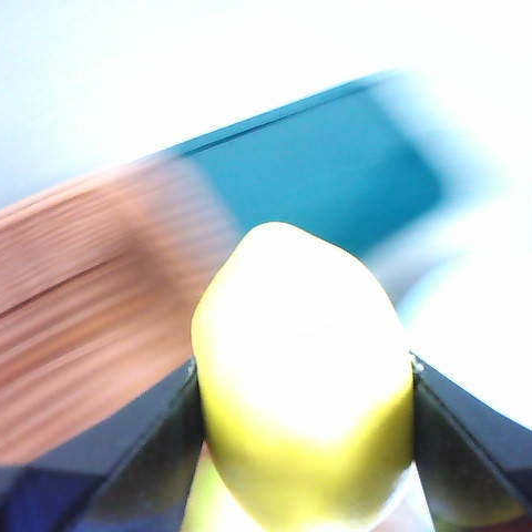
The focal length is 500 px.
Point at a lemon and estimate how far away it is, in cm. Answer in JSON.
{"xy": [303, 382], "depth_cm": 10.0}
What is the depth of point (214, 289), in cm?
12.0
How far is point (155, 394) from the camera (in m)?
0.11
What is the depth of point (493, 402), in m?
0.31
